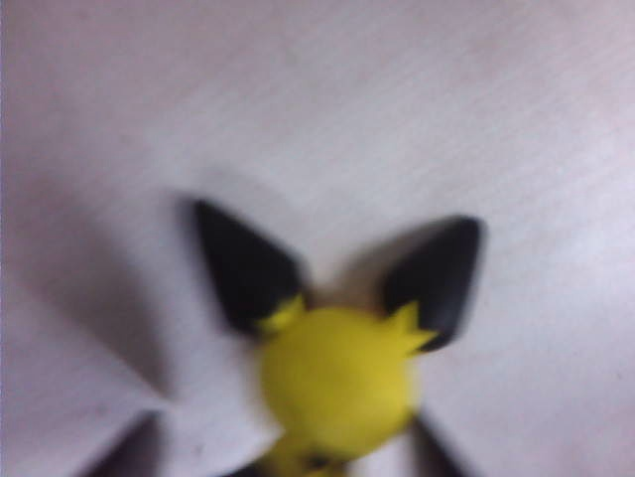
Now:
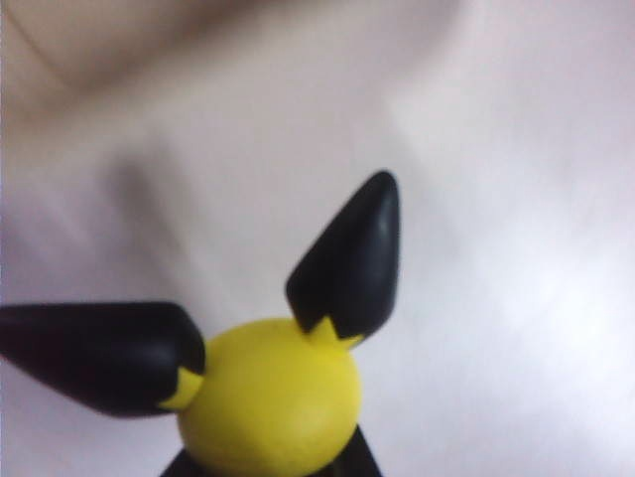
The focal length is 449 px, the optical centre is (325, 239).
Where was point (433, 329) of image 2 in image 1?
[517, 86]
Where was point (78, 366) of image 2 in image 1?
on the gripper
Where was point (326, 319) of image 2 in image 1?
moved
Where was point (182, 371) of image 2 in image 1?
on the gripper
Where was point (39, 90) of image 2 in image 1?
out of view
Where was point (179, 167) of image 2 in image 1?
out of view
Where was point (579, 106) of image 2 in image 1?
out of view
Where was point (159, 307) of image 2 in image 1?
on the gripper
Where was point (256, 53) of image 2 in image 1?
out of view
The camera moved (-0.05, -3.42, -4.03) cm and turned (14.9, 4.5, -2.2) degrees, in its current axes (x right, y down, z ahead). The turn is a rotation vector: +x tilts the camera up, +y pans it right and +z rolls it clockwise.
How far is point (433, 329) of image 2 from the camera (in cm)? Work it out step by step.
In image 1: (517, 86)
Lens distortion: small
Without the rotation = (517, 86) rotated by (-14.9, -4.5, 2.2) degrees = (471, 217)
Disparity in y = 217 - 329 = -112 px
Pixels from centre = 217 - 239 = -22 px
Depth = (focal length × move down - pixels from centre × move ahead) / disparity = (449 × (-3.42) - (-22) × (-4.03)) / (-112) = (-1535.58 - 88.66) / (-112) = -1624.24 / (-112) = 14.5 cm
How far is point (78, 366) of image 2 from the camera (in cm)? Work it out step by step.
In image 1: it moves with the camera, so can't triangulate
Estimated depth ≈ 6.5 cm
